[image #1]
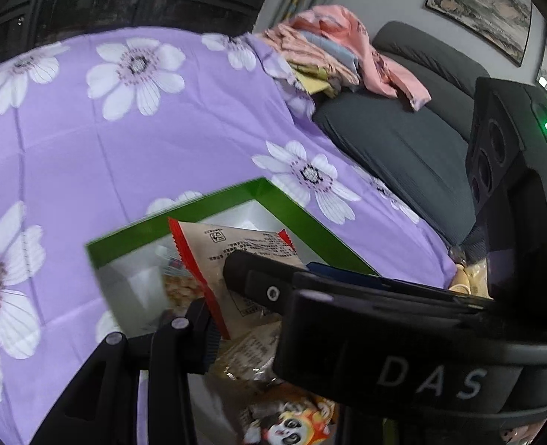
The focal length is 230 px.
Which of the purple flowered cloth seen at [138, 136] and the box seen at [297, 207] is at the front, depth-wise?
box
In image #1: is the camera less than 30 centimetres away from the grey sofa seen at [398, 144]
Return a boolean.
False
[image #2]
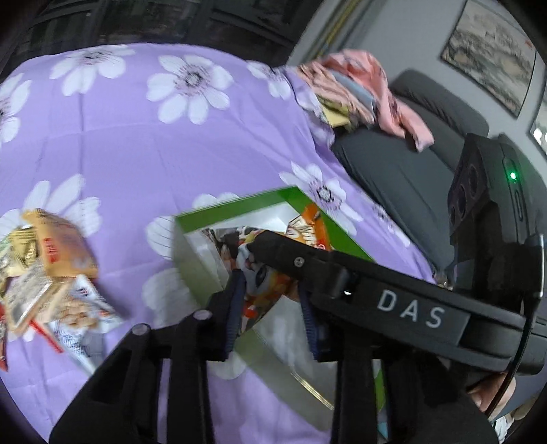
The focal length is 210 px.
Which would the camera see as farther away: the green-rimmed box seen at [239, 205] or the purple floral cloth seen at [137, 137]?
purple floral cloth
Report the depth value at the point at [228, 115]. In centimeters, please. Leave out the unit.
50.2
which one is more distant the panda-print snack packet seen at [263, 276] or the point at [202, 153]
point at [202, 153]
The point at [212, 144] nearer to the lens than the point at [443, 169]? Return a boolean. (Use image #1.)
True
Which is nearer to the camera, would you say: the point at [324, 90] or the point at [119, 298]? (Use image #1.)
point at [119, 298]
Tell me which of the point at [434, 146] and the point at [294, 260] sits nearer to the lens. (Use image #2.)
point at [294, 260]
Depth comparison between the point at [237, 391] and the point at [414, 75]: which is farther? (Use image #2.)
point at [414, 75]
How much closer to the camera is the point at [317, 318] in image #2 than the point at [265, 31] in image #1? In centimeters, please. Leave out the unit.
49.8
